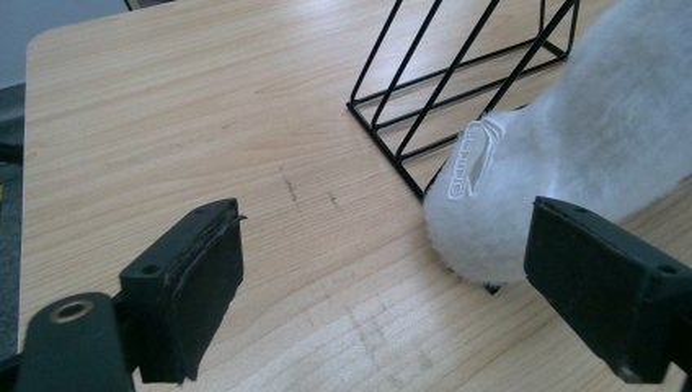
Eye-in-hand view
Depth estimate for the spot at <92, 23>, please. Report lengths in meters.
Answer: ~0.336 m
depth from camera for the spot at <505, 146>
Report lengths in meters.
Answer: ~0.148 m
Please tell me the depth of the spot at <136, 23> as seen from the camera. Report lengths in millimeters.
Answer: ~336 mm
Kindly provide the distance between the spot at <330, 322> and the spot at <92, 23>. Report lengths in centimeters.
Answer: ~36.6 cm
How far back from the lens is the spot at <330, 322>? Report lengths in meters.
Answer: ~0.174 m
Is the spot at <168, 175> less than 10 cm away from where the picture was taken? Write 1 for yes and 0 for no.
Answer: 0
